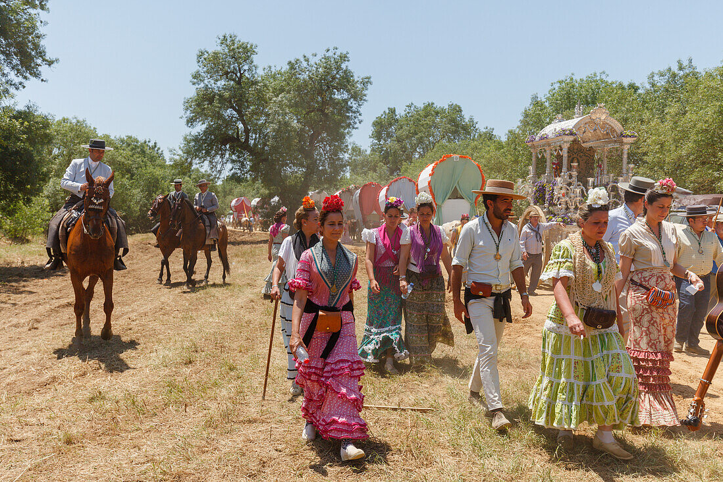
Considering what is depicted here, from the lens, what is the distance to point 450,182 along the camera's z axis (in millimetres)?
19858

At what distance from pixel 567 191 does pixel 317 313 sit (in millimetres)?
13295

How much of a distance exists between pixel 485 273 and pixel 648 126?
25798mm

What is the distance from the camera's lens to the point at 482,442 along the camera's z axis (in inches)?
153

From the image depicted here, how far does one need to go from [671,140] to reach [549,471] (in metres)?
22.5

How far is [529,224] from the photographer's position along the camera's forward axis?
1220 centimetres

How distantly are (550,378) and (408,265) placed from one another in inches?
102

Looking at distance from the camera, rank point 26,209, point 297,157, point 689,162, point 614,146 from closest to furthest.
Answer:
point 614,146, point 689,162, point 26,209, point 297,157

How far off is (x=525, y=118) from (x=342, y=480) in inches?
1698

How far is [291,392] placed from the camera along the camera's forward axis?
519 centimetres

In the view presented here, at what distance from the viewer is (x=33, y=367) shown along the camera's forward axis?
239 inches

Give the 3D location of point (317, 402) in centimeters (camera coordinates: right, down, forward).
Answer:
(-35, 129, 379)

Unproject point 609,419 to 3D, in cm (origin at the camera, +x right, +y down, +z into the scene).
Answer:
(181, 130, 348)

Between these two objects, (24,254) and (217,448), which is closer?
(217,448)

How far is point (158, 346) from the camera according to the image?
7.11m

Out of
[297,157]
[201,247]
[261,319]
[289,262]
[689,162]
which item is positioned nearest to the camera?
[289,262]

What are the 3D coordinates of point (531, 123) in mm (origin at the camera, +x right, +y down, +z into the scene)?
(14569, -10067, 40712)

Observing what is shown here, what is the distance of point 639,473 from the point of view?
341 cm

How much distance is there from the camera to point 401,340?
6.01 m

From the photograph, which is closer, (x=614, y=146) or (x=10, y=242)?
(x=614, y=146)

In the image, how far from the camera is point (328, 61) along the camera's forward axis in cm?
3215

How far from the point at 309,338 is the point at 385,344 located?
233cm

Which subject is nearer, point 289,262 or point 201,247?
point 289,262
